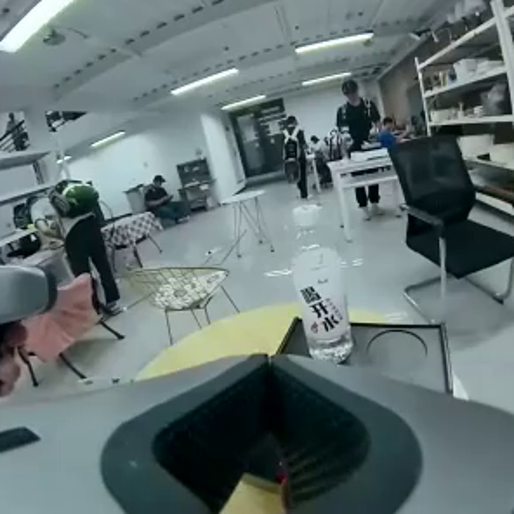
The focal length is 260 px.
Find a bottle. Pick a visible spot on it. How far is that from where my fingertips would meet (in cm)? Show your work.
Where the fingertips would meet: pixel (251, 350), depth ≈ 10.7 cm
Bottle: pixel (316, 268), depth ≈ 29.5 cm
Ahead = object depth - fingertip depth = 29.5 - 10.7 = 18.8 cm
Right of the fingertips ≈ 6.4 cm
Down from the fingertips ≈ -0.7 cm
Straight-line distance = sqrt(ahead^2 + right^2 + down^2) = sqrt(18.8^2 + 6.4^2 + (-0.7)^2) = 19.9 cm
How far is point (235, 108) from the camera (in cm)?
489.1
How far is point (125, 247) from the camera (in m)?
3.367
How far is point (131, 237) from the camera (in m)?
3.361
